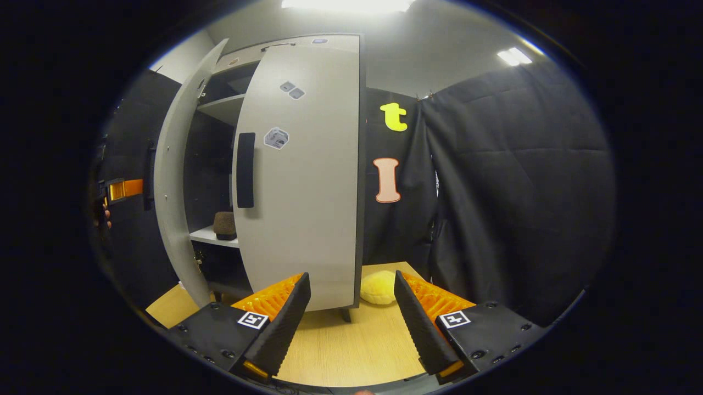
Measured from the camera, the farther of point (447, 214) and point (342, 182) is point (447, 214).
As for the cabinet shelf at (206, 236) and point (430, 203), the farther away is point (430, 203).
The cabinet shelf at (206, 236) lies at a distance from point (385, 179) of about 100.0 centimeters.
